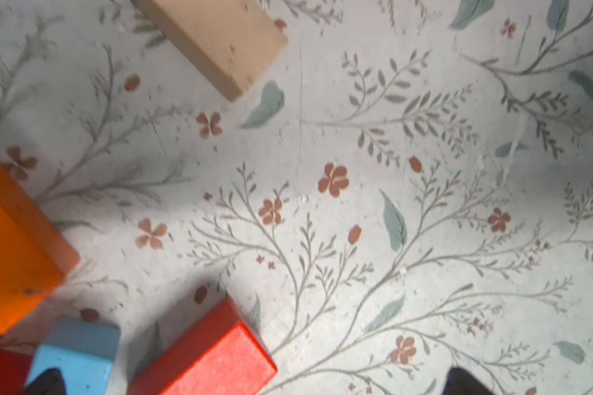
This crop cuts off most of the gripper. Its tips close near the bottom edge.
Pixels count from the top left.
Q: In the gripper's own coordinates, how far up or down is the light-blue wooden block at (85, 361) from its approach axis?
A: Down: 3.7 cm.
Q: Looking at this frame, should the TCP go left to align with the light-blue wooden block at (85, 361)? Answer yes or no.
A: Yes.
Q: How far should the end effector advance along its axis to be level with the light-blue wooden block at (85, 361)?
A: 3.6 cm.
